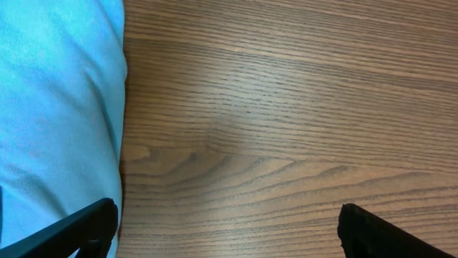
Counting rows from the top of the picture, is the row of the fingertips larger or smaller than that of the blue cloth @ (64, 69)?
Larger.
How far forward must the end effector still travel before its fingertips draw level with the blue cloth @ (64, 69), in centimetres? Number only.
9.9
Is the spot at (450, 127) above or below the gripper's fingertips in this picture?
Above.
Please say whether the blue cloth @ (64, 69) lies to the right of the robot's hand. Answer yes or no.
No.
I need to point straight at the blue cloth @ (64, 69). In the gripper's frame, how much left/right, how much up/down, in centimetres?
left: 12.0; up: 3.8
